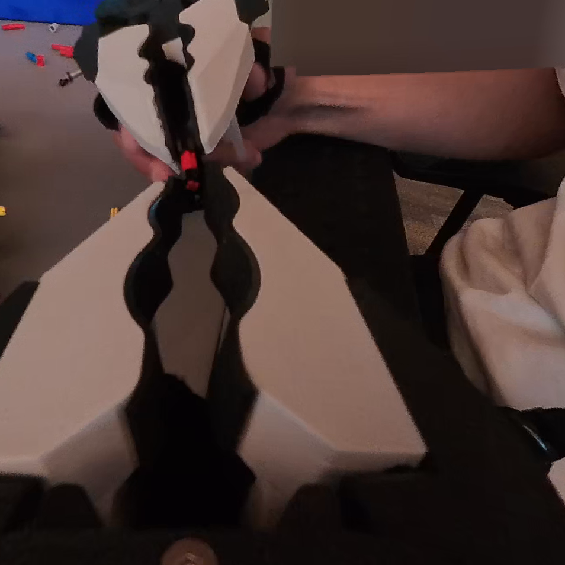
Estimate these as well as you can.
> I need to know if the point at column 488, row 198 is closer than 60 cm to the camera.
no
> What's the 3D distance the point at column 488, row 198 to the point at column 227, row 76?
approximately 121.6 cm
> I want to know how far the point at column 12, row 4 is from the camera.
approximately 43.9 cm
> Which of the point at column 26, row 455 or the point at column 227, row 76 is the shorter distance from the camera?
the point at column 26, row 455
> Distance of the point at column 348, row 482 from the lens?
approximately 6.8 cm
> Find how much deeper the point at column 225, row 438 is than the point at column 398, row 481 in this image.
approximately 12.5 cm
